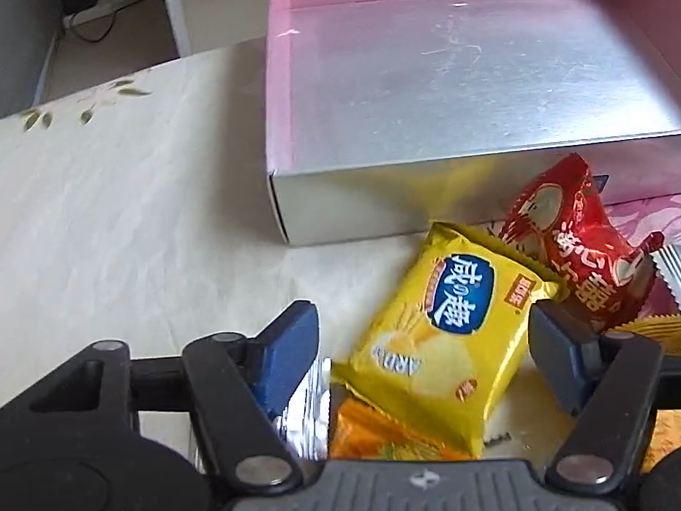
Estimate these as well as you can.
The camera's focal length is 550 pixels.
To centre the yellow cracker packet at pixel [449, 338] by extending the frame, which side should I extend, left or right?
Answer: right
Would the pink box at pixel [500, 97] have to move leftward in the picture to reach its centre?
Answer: yes
